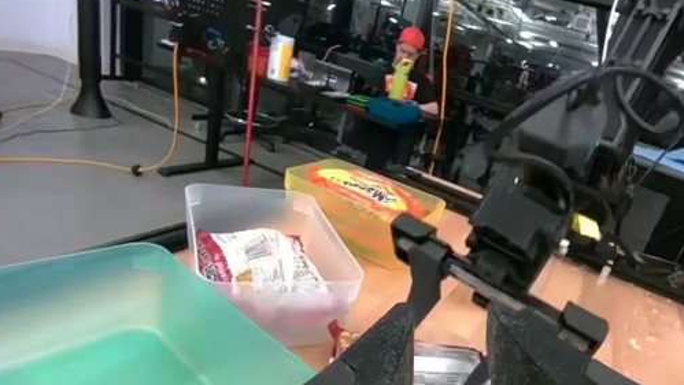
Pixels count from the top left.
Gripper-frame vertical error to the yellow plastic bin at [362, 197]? Go 0.074 metres down.
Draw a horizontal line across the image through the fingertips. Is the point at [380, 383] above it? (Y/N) N.
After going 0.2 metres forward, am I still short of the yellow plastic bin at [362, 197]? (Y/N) Y
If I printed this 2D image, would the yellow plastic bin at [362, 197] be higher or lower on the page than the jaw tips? The yellow plastic bin at [362, 197] is higher in the 2D image.
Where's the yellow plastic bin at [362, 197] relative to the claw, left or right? The yellow plastic bin at [362, 197]? left.
